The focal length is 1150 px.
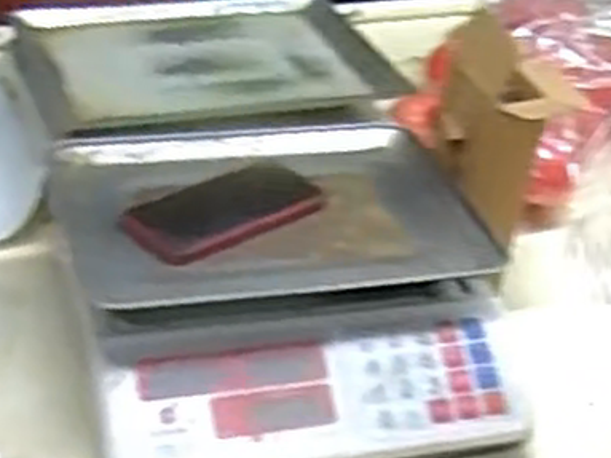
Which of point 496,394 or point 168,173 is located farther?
point 168,173

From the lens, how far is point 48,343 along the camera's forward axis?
0.944 meters

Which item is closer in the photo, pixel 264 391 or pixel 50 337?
pixel 264 391

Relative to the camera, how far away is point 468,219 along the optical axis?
91.9 centimetres

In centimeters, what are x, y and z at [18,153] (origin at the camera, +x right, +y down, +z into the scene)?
(-27.9, -7.3, 111.4)

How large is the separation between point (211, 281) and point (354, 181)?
0.167 m

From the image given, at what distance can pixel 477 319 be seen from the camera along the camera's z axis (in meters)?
0.878

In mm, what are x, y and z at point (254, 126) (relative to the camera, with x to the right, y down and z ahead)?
(-45, -91, 1021)

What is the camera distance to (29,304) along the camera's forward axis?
0.967 meters

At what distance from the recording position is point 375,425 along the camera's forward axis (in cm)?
81.3

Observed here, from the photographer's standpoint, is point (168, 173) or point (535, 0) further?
point (535, 0)

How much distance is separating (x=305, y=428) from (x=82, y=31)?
52.5cm

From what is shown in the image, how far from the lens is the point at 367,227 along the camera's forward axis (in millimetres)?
890

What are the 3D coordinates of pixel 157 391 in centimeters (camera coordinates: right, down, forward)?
(-10.2, 11.2, 78.9)

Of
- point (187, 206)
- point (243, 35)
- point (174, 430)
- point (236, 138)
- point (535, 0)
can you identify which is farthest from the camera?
point (535, 0)

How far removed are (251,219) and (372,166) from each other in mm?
133

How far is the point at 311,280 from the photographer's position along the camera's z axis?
0.840m

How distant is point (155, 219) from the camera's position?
87.8 cm

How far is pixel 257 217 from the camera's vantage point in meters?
0.887

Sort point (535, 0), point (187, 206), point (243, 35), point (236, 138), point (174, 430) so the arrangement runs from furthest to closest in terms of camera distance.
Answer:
point (535, 0) > point (243, 35) > point (236, 138) > point (187, 206) > point (174, 430)

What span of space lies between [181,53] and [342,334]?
16.27 inches

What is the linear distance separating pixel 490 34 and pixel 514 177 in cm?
11.5

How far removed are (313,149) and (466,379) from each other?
0.810 ft
